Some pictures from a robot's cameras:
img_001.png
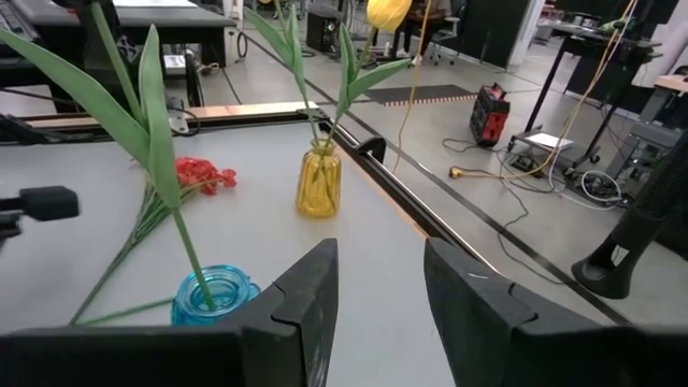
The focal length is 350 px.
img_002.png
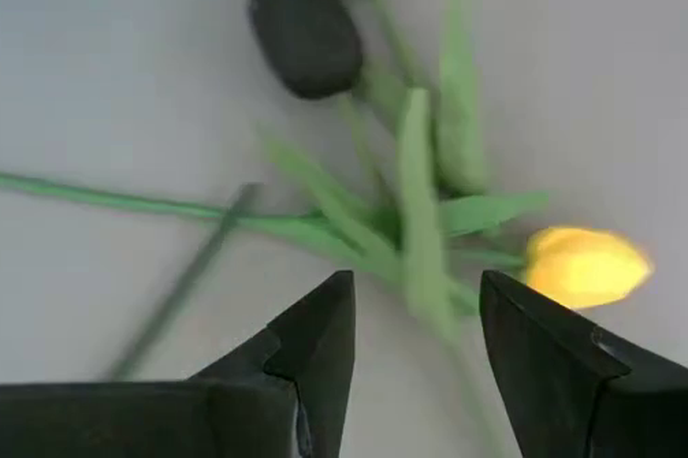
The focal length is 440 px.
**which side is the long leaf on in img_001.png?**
left

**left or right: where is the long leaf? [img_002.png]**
right

